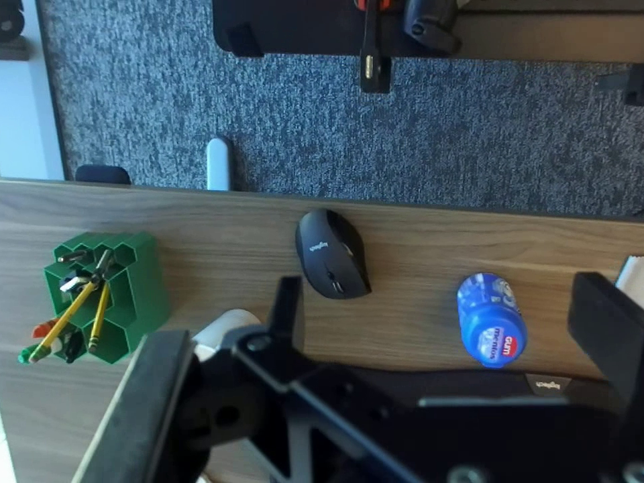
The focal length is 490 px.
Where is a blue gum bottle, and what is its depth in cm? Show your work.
Pixel: (491, 322)
Opposite edges: (460, 331), (518, 309)
Size in the image = sqrt((518 - 460)^2 + (331 - 309)^2) = 62 px
Physical size ≈ 5.4 cm
Distance = focal length * physical size / size in the image = 490 * 5.4 / 62 = 42.7 cm
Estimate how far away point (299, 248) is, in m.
0.52
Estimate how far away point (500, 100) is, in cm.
113.9
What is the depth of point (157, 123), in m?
1.28
